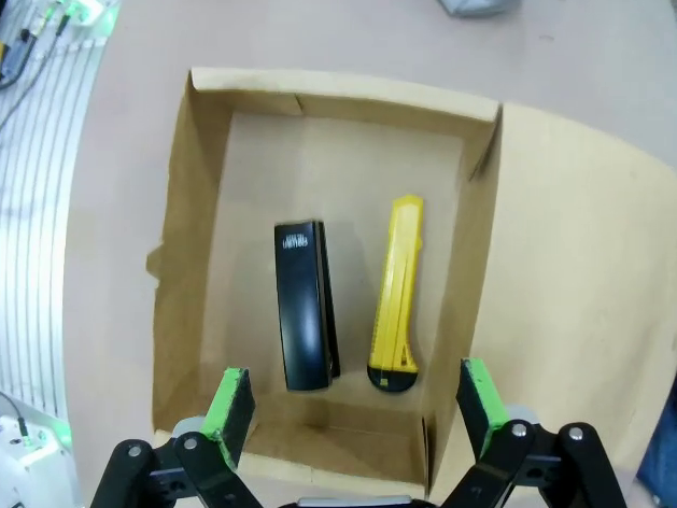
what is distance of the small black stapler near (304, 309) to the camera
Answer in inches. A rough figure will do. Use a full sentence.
Along the camera's viewing axis, the small black stapler near (304, 309) is 10 in out.
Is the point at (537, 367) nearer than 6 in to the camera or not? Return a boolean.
false
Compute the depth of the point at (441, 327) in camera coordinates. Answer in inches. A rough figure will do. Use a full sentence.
Relative to the camera, the point at (441, 327) sits at a depth of 11 in.
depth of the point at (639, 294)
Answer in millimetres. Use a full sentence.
In camera coordinates, the point at (639, 294) has a depth of 196 mm.
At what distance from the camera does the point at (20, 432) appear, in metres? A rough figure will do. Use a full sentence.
The point at (20, 432) is at a depth of 0.42 m.
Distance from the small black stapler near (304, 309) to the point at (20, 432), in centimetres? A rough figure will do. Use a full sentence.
The point at (20, 432) and the small black stapler near (304, 309) sit about 56 cm from each other.
